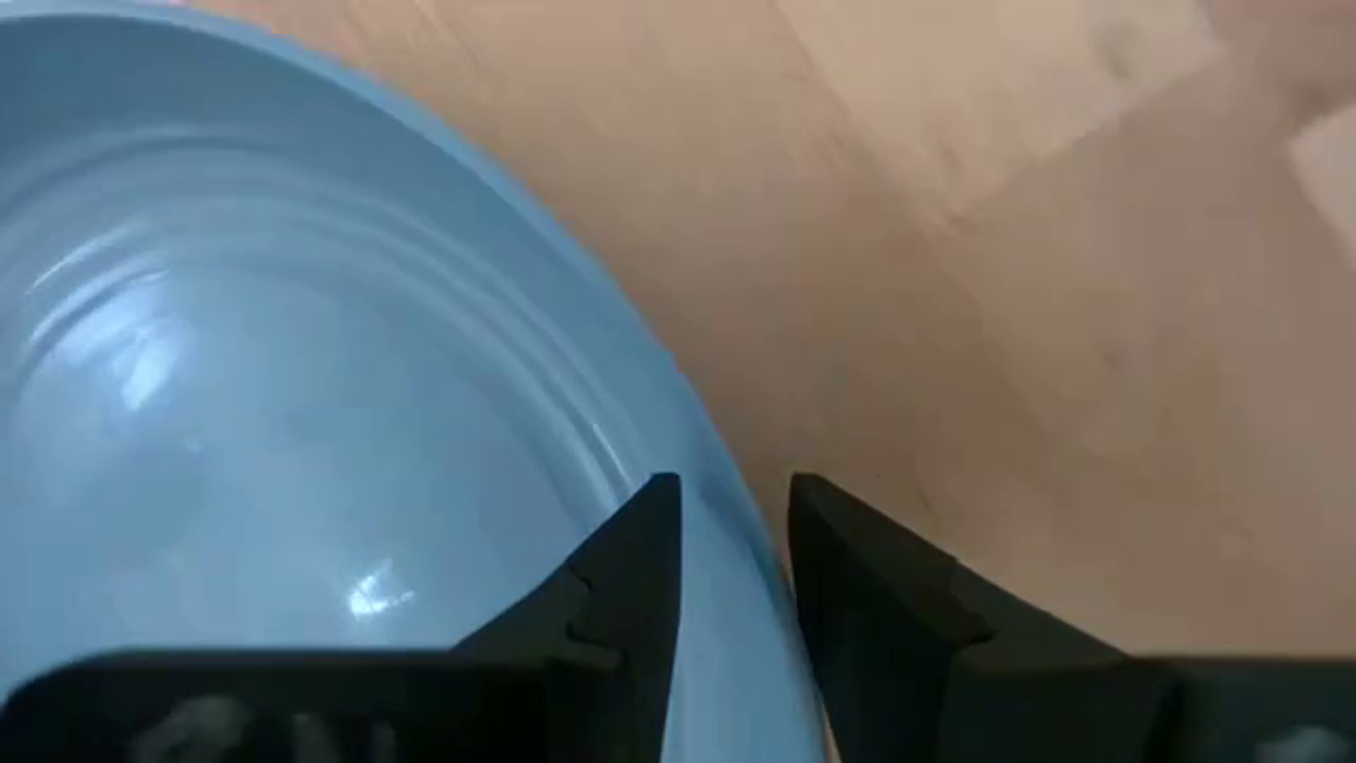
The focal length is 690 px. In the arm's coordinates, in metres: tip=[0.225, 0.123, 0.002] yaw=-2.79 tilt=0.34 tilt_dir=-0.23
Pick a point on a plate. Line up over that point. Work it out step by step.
Plate: pixel (346, 395)
Spot straight below the gripper: (749, 488)
Gap right in the image ≈ -0.083 m
Gap up in the image ≈ 0.010 m
Image right, in the arm's axes = (cos(yaw), sin(yaw)) = (cos(-2.79), sin(-2.79)) = (-0.939, -0.344)
Image up, in the arm's axes = (-sin(yaw), cos(yaw)) = (0.344, -0.939)
Move = gap right × image right + gap up × image up = -0.083 × (-0.939, -0.344) + 0.010 × (0.344, -0.939) = (0.081, 0.019) m
Target = tip + move = (0.225, 0.123) + (0.081, 0.019) = (0.306, 0.142) m
Distance to move = √(0.081² + 0.019²) = 0.083 m
Lined up to begin with (within 0.02 m)? 0.083 ≥ 0.02, so no
